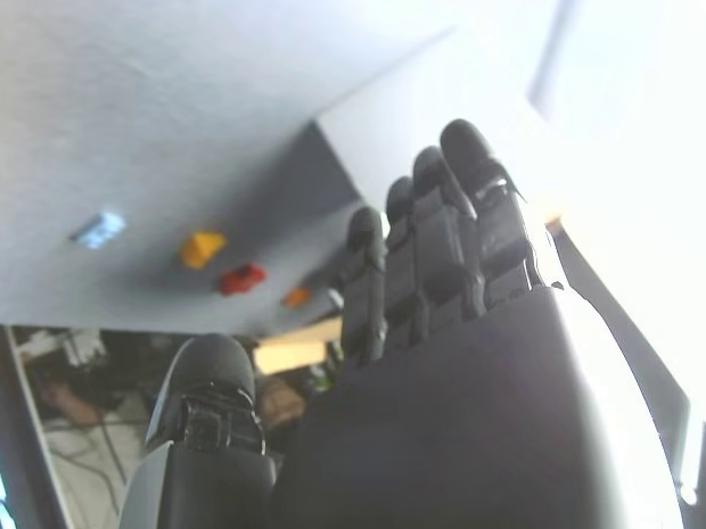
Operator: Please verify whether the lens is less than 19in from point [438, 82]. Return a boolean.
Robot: true
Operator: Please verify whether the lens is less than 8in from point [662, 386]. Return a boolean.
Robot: false
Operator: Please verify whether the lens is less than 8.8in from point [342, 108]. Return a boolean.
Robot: false
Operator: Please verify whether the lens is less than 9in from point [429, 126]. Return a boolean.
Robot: false
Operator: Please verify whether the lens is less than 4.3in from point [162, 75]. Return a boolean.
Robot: false
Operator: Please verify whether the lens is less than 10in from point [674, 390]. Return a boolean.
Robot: false
